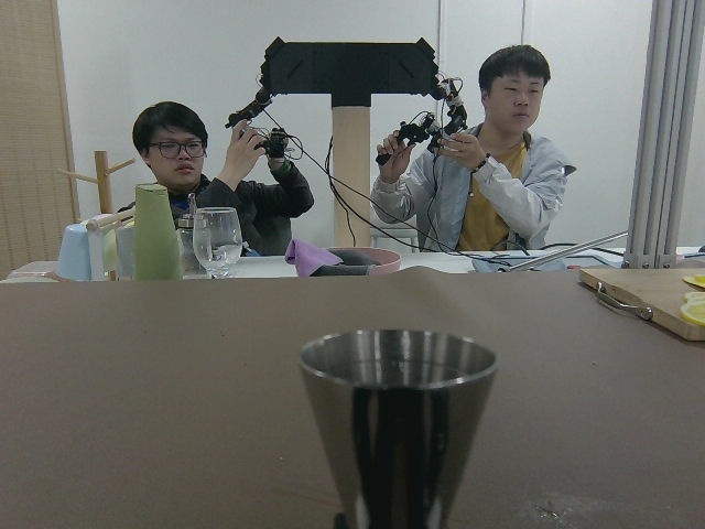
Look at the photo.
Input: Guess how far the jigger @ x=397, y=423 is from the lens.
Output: It's about 14.6 centimeters away.
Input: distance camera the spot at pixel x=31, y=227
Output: Roughly 189.7 centimeters from the viewpoint.
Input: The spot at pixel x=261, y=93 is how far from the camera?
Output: 130.2 centimeters from the camera.
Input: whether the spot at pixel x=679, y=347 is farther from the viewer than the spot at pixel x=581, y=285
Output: No
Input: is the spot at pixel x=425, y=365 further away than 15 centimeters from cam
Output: Yes
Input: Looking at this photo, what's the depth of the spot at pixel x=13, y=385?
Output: It's roughly 40.8 centimeters from the lens.
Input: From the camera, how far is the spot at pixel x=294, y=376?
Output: The depth is 42.0 centimeters.
